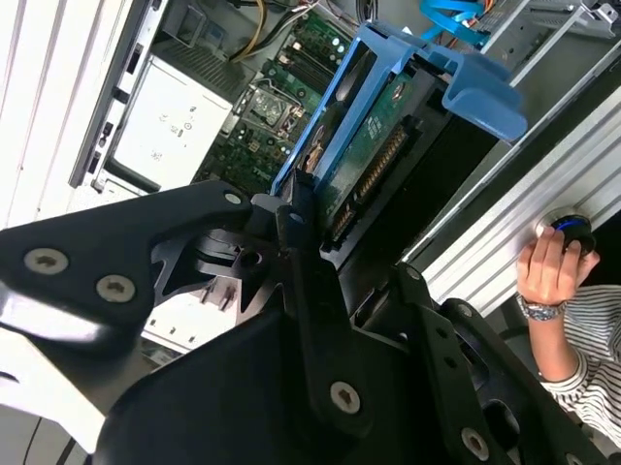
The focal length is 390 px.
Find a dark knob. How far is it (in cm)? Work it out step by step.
Pixel: (574, 225)
Endpoints: (565, 216), (589, 252)
Apparent size = sqrt((589 - 565)**2 + (252 - 216)**2) = 43 px
Real size ~ 6.0 cm
Distance = focal length * real size / apparent size = 390 * 6.0 / 43 = 54.4 cm
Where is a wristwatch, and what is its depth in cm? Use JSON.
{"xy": [539, 312], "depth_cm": 64.0}
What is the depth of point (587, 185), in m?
0.550
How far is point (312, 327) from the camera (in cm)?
7.5
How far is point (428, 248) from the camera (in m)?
0.404
